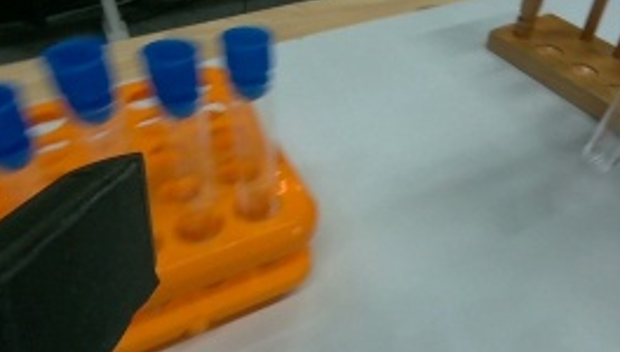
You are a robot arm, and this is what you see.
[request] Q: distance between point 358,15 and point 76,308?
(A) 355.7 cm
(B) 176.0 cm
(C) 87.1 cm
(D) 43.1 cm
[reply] (D)
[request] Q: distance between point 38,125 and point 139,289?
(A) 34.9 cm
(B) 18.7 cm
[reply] (B)
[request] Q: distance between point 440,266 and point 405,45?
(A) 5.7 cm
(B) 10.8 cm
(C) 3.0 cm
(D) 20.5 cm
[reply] (D)
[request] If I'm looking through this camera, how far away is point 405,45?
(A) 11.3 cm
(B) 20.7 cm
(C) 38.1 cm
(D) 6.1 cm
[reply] (C)
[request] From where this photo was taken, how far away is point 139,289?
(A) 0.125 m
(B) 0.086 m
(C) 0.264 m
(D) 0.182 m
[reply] (B)
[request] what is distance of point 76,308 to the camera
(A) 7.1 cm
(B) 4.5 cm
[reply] (A)
